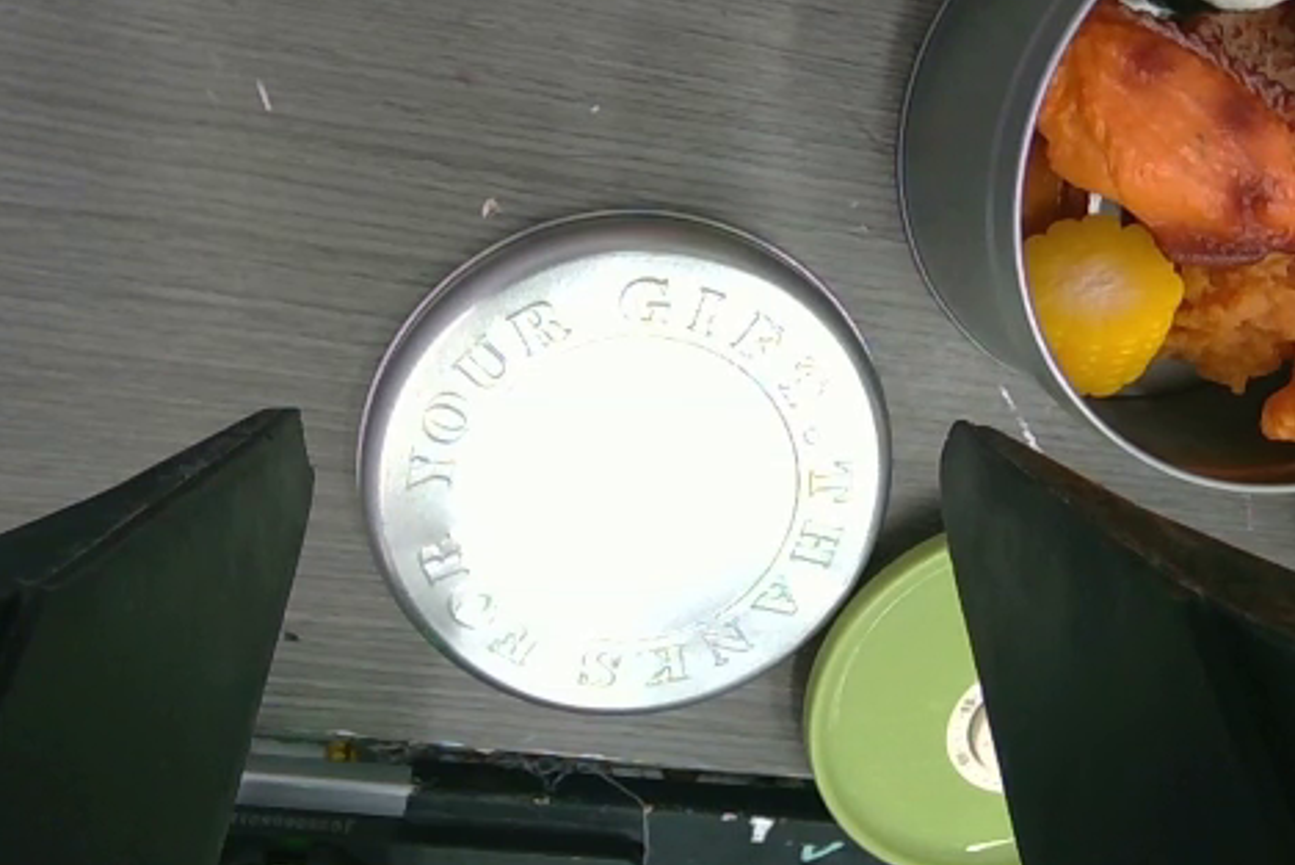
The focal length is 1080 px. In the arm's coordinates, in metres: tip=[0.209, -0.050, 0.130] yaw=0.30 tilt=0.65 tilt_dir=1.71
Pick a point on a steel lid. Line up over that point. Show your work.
Steel lid: at (622, 473)
Where the gripper would land: (571, 280)
Offset right in the picture ~ 0.012 m
Offset up in the picture ~ -0.049 m
Picture right, in the arm's axes = (cos(yaw), sin(yaw)) = (cos(0.30), sin(0.30)) = (0.955, 0.296)
Picture up, in the arm's axes = (-sin(yaw), cos(yaw)) = (-0.296, 0.955)
Move = offset right * picture right + offset up * picture up = 0.012 * (0.955, 0.296) + (-0.049) * (-0.296, 0.955) = (0.026, -0.043) m
New position = tip + move = (0.209, -0.050) + (0.026, -0.043) = (0.235, -0.093) m
Length of the move = sqrt(0.026**2 + (-0.043)**2) = 0.050 m
Already lined up (within 0.02 m)? 0.050 >= 0.02, so no
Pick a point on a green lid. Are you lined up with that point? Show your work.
Green lid: at (898, 739)
Where the gripper would land: (571, 280)
Offset right in the picture ~ 0.091 m
Offset up in the picture ~ -0.133 m
Picture right, in the arm's axes = (cos(yaw), sin(yaw)) = (cos(0.30), sin(0.30)) = (0.955, 0.296)
Picture up, in the arm's axes = (-sin(yaw), cos(yaw)) = (-0.296, 0.955)
Move = offset right * picture right + offset up * picture up = 0.091 * (0.955, 0.296) + (-0.133) * (-0.296, 0.955) = (0.126, -0.100) m
New position = tip + move = (0.209, -0.050) + (0.126, -0.100) = (0.335, -0.150) m
Length of the move = sqrt(0.126**2 + (-0.100)**2) = 0.161 m
Lined up (within 0.02 m)? 0.161 >= 0.02, so no
